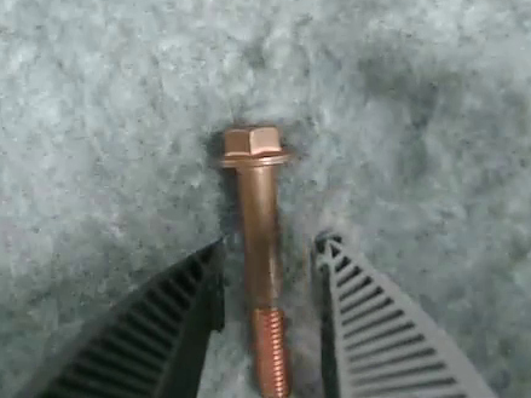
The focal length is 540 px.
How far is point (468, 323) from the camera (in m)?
0.140
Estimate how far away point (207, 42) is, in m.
0.144
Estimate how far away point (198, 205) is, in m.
0.145
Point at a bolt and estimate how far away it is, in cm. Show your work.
Location: (254, 203)
Edges: (255, 126), (257, 379)
Apparent size = sqrt((257 - 255)^2 + (379 - 126)^2) = 253 px
Real size ≈ 6.8 cm
Depth = focal length * real size / apparent size = 540 * 6.8 / 253 = 14.5 cm
